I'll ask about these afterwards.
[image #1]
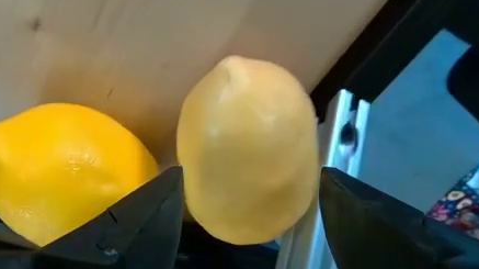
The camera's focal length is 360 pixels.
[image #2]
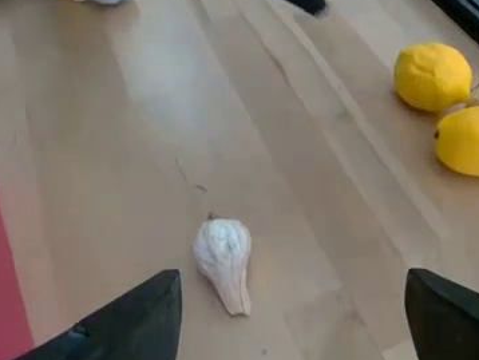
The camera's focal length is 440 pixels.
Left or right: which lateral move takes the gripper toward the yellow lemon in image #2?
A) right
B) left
A
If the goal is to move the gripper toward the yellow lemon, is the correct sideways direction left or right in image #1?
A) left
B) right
A
